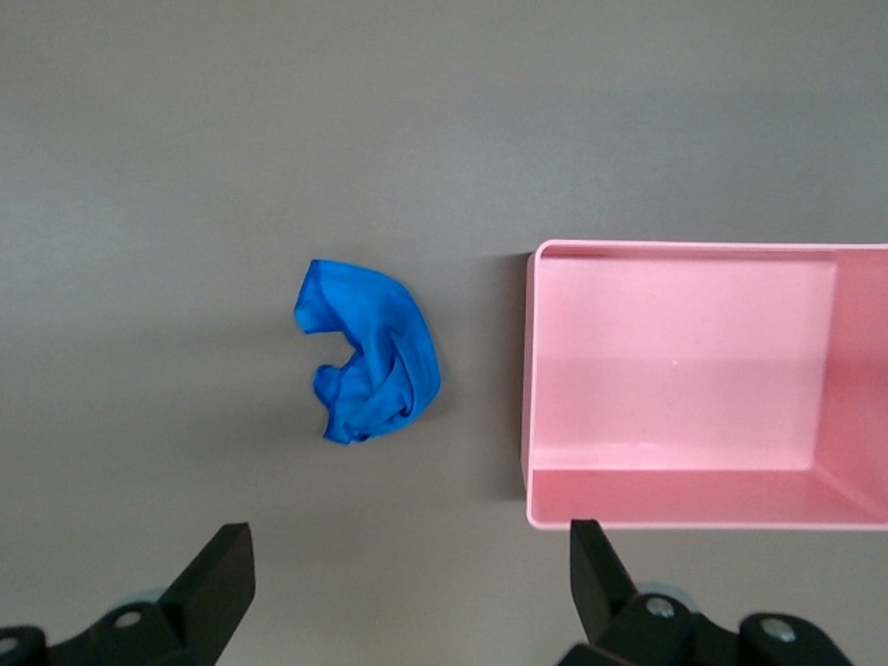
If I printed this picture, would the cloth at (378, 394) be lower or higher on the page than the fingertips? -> The cloth at (378, 394) is higher in the picture.
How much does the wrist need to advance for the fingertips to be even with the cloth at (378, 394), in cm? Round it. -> I'd say 33 cm.
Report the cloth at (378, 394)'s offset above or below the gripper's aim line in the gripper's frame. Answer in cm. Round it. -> Move 3 cm down.
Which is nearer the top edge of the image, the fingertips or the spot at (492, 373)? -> The spot at (492, 373) is nearer the top of the image than the fingertips.
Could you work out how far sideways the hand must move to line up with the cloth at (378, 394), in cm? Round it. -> My estimate is 5 cm to the left.
